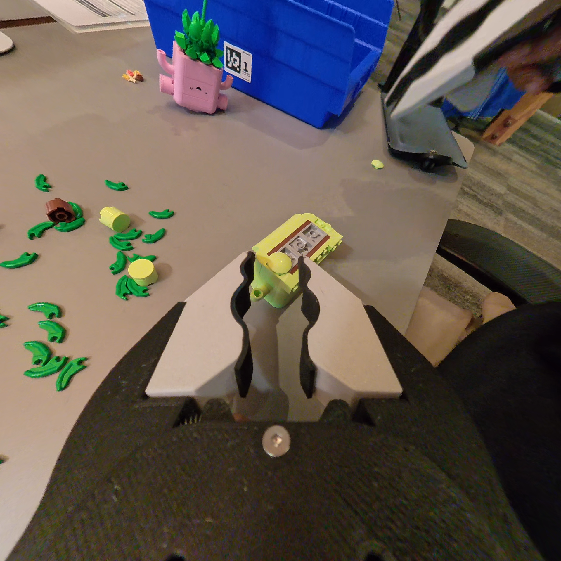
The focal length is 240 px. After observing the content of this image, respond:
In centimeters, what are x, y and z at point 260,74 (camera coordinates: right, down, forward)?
(-2.6, -26.4, 30.2)

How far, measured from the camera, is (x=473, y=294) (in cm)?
116.0

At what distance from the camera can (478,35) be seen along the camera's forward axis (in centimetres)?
17.5

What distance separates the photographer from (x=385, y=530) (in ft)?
0.129

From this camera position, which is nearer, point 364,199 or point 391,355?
point 391,355

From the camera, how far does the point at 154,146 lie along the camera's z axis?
0.245 meters

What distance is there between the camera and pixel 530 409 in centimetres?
13.1

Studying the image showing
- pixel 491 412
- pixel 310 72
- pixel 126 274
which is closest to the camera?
pixel 491 412

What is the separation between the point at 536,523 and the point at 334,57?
0.384 meters

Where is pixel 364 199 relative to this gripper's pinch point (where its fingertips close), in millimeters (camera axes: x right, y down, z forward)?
(96, -79, 118)

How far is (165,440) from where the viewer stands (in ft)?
0.165

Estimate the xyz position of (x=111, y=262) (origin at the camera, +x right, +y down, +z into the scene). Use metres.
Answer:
(-0.126, -0.013, 0.175)

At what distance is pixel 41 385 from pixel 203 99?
1.002 feet

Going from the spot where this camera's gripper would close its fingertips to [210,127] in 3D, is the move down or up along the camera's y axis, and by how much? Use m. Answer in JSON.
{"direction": "up", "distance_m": 0.167}

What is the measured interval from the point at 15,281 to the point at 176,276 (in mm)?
99

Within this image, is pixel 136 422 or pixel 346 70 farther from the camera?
pixel 346 70

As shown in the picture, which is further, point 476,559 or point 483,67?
point 483,67

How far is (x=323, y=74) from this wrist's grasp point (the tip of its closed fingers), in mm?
257

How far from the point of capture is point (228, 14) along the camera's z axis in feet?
0.874

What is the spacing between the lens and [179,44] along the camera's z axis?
234mm

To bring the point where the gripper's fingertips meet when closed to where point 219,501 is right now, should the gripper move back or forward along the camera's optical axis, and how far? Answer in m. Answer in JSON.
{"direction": "back", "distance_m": 0.111}

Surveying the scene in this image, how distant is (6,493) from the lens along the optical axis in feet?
0.363

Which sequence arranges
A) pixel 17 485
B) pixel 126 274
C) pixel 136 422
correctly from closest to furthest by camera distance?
pixel 136 422 < pixel 17 485 < pixel 126 274

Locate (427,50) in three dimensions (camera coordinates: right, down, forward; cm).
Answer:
(12.7, -19.9, 20.4)

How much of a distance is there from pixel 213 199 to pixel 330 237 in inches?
4.82

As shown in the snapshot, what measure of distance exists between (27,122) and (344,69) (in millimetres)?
324

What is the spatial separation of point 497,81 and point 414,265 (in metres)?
1.783
